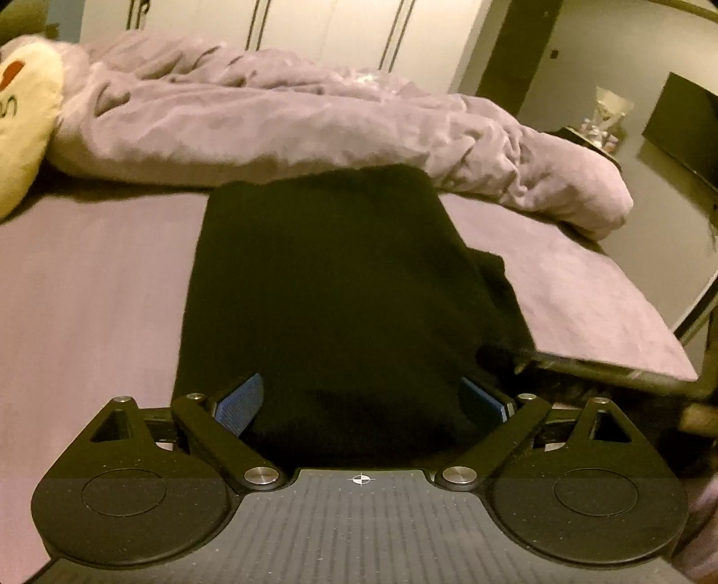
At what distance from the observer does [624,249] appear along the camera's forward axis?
5.422ft

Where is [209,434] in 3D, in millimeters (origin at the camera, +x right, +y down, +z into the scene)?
(-38, 35, 74)

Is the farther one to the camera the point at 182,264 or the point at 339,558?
the point at 182,264

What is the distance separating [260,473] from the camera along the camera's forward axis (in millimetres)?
62

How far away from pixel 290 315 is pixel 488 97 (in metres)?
3.946

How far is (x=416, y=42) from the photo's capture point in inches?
61.66

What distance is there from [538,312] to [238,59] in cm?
82.8

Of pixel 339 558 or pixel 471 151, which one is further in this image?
pixel 471 151

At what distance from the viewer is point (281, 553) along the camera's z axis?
0.134ft

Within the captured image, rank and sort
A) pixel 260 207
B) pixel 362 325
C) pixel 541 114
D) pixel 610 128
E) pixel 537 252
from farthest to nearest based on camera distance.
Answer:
pixel 541 114 → pixel 610 128 → pixel 537 252 → pixel 260 207 → pixel 362 325

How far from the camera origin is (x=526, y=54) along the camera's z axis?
93.37 inches

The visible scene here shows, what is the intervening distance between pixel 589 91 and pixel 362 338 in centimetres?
284.8

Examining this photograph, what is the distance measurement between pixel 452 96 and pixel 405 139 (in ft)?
1.571

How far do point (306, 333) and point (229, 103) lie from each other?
394 millimetres

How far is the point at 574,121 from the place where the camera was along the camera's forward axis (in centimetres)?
196.1

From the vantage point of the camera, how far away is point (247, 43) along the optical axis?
143.3 centimetres

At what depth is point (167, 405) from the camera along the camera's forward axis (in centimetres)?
19.2

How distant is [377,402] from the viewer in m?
0.165

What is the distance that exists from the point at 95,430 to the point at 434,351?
176 millimetres

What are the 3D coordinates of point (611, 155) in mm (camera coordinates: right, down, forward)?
(1637, -920, 1571)

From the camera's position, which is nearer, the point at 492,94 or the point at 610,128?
the point at 610,128

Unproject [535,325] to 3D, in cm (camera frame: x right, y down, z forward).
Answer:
(20.4, 3.3, 35.1)

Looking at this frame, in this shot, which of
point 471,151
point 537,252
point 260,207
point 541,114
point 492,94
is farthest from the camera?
point 492,94
